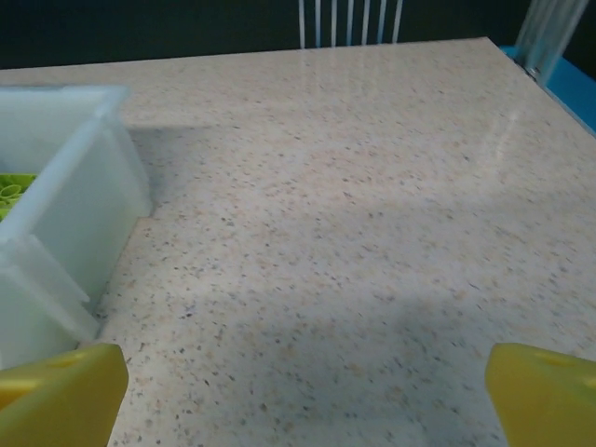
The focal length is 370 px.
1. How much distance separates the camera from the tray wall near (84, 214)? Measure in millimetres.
It's 191 mm away.
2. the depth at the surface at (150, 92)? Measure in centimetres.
37.6 cm or so.
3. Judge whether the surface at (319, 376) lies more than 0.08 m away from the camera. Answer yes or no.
yes
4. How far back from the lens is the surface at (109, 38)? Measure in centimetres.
Maybe 41.3 cm.
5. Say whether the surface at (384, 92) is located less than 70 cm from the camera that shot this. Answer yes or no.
yes
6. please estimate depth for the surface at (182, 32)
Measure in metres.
The surface at (182, 32) sits about 0.414 m away.
